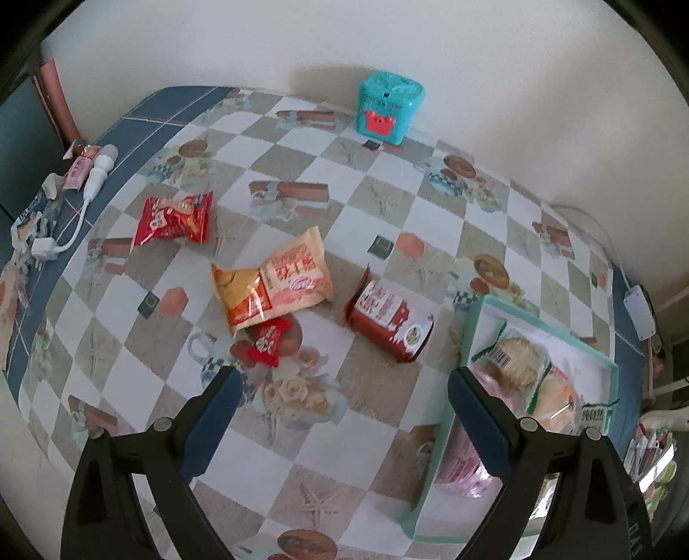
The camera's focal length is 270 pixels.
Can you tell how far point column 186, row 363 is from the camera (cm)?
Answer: 19.8 cm
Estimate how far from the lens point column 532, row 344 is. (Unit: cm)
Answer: 20.8 cm
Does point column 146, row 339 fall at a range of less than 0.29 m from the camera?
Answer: yes
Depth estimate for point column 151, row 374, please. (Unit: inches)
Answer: 7.4 in
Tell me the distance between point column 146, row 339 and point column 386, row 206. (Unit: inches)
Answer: 11.3 in
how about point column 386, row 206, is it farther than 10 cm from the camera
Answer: yes
